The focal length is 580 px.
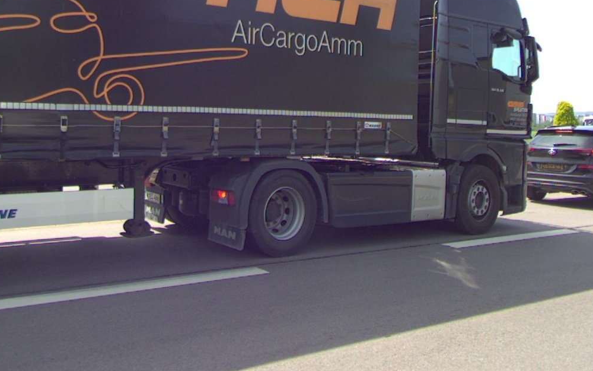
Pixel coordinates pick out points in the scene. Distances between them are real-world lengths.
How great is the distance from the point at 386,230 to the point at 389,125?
157 cm

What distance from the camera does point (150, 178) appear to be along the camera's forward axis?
7511mm

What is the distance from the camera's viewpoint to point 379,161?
8.80 m

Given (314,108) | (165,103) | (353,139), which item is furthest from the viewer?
(353,139)

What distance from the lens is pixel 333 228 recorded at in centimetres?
855

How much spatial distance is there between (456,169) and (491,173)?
117 centimetres

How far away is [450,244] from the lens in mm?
8056

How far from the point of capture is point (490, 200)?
9434 millimetres

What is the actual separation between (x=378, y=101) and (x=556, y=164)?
7032mm

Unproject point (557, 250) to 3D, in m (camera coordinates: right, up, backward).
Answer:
(3.17, -0.73, -8.00)

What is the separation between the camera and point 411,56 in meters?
7.86

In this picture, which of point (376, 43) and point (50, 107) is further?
point (376, 43)

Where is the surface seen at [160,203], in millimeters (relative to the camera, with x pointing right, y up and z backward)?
(-1859, -251, -7851)

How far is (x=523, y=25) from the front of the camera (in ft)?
31.7

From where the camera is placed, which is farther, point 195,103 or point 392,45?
point 392,45

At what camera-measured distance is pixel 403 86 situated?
790 centimetres

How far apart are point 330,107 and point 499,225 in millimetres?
3958

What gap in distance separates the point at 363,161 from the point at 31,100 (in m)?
5.51

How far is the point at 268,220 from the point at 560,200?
873 cm

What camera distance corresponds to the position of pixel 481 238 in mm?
8549

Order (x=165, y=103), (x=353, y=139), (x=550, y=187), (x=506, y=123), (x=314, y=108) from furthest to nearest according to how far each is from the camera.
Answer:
(x=550, y=187)
(x=506, y=123)
(x=353, y=139)
(x=314, y=108)
(x=165, y=103)

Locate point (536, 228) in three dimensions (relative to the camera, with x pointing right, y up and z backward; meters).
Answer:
(3.52, -0.58, -9.58)

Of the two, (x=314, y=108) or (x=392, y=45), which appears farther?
(x=392, y=45)
